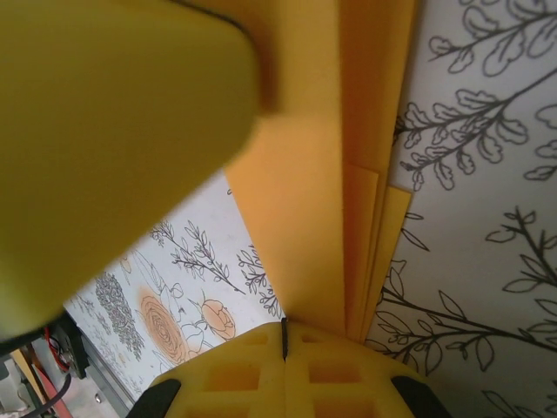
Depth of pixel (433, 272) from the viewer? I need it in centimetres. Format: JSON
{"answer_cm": 6.0}
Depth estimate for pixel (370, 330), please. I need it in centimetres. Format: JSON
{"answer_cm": 7.5}
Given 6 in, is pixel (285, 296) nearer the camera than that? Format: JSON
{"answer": true}
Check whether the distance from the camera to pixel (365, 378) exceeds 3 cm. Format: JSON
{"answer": true}
